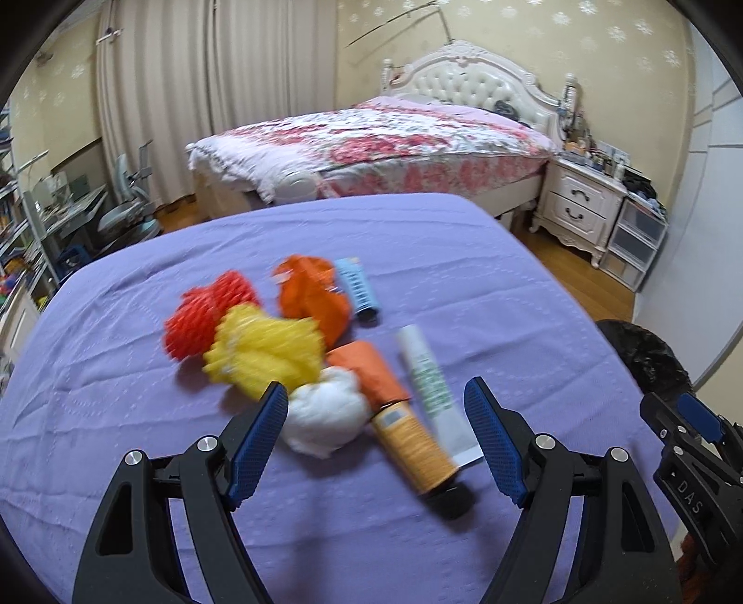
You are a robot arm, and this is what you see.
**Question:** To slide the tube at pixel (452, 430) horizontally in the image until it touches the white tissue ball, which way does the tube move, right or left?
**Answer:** left

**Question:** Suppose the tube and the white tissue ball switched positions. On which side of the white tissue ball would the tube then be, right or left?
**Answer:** left

